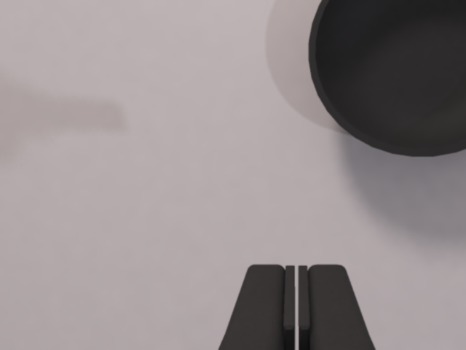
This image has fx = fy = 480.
Can you tell which is nearer the fingertips, the surface at (330,233) or the bowl near (427,69)? Answer: the surface at (330,233)
How far am I from the surface at (392,157), measured at the fingertips, in meters? Answer: 0.123 metres
Distance from the jaw tips to the surface at (352,259) along the approach axis, in meters? Answer: 0.098 metres
Does the extended centerline of the gripper come within 0.029 metres of the surface at (352,259)? Answer: no
